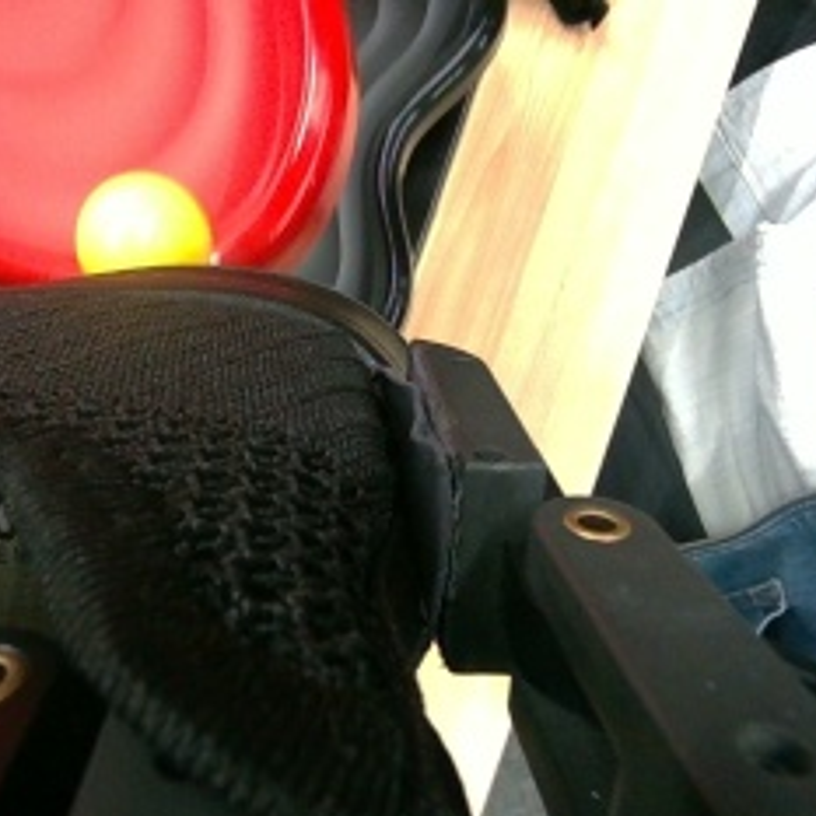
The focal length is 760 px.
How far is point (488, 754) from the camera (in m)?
0.467
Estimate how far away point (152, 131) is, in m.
0.187
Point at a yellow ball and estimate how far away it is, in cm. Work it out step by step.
Position in the image: (145, 218)
Edge pixels: (80, 225), (206, 215)
Size in pixels = √((206 − 80)² + (225 − 215)²) = 126 px
Actual size ≈ 2.8 cm
Distance from the camera = focal length × actual size / size in pixels = 760 × 2.8 / 126 = 16.9 cm
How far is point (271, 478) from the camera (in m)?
0.081
